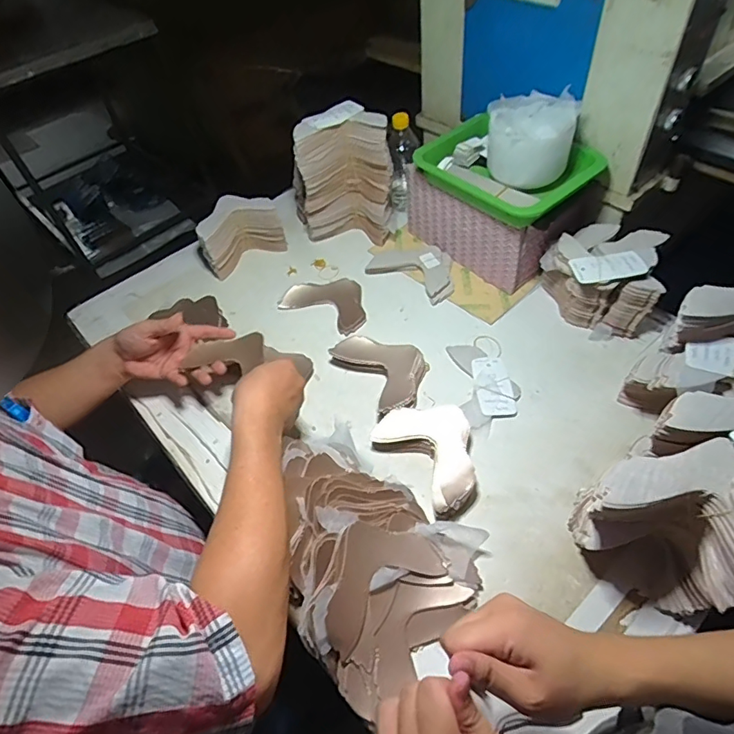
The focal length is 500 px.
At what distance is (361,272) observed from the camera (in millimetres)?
945

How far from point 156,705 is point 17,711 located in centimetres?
8.3

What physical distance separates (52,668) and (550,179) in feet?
2.736

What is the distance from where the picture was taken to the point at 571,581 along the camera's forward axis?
58.6 centimetres

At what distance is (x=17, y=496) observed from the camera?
0.462 meters

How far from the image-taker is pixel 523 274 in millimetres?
873

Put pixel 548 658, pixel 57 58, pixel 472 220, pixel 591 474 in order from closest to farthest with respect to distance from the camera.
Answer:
pixel 548 658
pixel 591 474
pixel 472 220
pixel 57 58

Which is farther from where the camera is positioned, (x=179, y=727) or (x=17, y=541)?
(x=17, y=541)

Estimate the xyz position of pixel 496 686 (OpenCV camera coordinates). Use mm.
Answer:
(88, 218, 341)

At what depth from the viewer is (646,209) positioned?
3.017ft

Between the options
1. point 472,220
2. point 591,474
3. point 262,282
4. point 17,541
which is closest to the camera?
point 17,541

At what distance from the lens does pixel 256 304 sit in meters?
0.920

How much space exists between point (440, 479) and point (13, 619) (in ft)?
1.475

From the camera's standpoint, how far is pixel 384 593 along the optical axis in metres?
0.551

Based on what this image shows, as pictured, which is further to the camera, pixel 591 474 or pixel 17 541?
pixel 591 474

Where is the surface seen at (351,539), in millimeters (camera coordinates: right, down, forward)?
(-17, 192, 554)

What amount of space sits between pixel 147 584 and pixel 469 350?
1.851 feet

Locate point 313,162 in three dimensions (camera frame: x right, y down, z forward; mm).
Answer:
(-91, -351, 857)

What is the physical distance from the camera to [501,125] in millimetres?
722

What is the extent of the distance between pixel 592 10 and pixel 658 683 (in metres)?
0.733

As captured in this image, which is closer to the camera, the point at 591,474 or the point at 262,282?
the point at 591,474

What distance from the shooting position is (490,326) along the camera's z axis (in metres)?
0.840

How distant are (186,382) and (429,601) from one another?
44.3 cm
